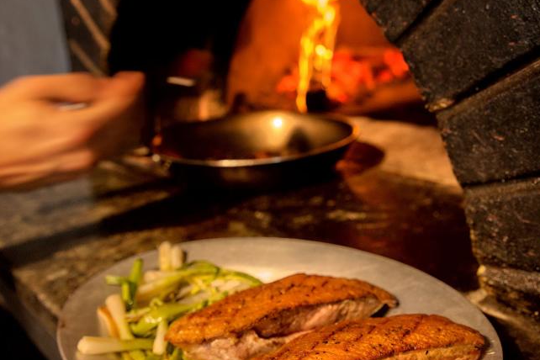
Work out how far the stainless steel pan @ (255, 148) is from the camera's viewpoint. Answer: approx. 954 millimeters
